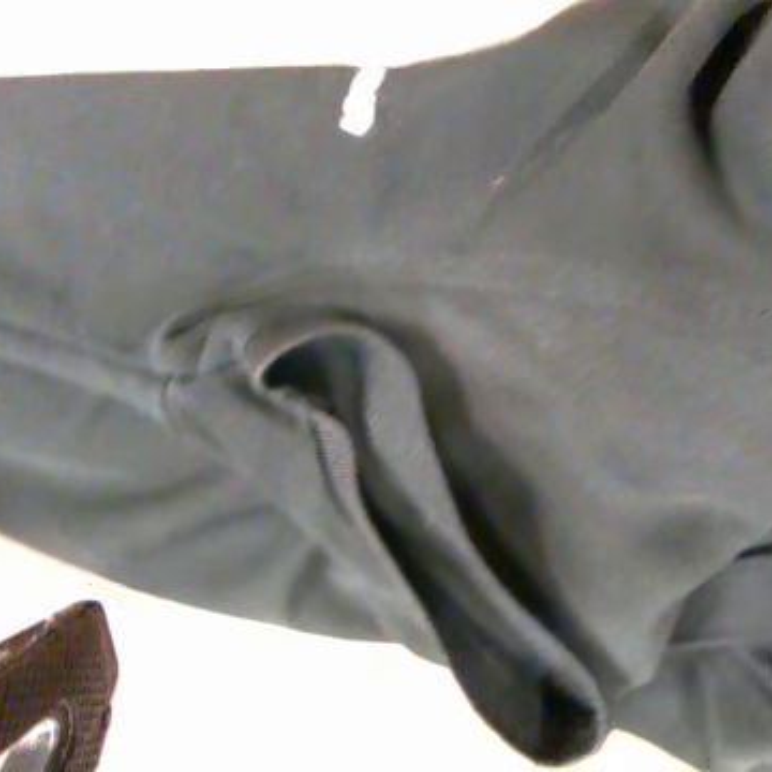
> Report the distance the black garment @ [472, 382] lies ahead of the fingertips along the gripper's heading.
About 11.3 cm.
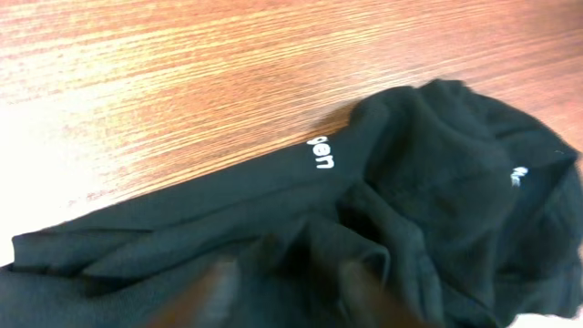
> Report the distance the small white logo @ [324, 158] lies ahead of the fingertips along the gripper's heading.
About 8.7 cm.
